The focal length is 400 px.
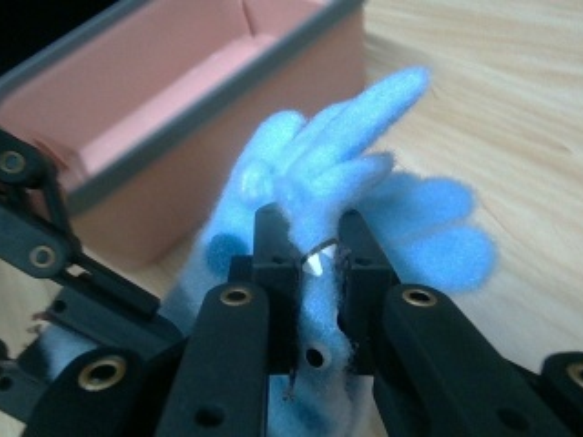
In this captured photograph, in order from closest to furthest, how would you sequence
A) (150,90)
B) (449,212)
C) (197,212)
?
(449,212) → (197,212) → (150,90)

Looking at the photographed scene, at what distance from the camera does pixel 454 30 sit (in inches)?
13.39

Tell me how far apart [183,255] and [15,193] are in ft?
0.603

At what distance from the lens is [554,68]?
28.9cm

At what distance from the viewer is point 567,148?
0.248 metres

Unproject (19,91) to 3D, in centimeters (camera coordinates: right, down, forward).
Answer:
(-22.5, -10.5, 31.0)

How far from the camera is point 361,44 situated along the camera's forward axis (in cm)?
28.3

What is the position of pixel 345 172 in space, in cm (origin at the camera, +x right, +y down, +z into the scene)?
(1.3, -1.1, 9.5)

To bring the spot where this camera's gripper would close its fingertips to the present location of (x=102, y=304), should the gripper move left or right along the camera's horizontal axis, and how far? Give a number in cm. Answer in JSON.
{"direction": "left", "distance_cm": 4.7}

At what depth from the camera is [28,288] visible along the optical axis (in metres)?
0.281

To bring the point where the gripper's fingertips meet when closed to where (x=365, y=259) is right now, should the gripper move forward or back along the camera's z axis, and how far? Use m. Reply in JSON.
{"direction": "back", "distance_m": 0.035}

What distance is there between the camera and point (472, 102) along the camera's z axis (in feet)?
0.943

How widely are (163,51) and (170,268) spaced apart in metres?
0.225

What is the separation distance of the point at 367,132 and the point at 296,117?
0.021 metres

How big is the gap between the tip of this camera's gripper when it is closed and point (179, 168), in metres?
0.142

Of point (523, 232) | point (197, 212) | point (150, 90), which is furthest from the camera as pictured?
point (150, 90)

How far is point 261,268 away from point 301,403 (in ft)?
0.101

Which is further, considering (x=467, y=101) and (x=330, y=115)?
(x=467, y=101)

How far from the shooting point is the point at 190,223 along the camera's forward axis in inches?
10.54

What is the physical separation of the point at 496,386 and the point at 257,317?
34 mm

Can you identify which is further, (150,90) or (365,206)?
(150,90)

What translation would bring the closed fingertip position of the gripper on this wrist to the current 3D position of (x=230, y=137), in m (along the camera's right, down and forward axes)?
(-0.040, -0.057, 0.133)

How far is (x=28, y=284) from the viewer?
284 mm

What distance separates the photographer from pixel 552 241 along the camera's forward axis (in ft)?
0.710

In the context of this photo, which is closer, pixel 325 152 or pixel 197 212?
pixel 325 152

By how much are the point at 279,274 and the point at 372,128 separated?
0.047 meters

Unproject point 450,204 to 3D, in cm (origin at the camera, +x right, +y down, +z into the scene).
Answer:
(3.9, -0.3, 10.1)
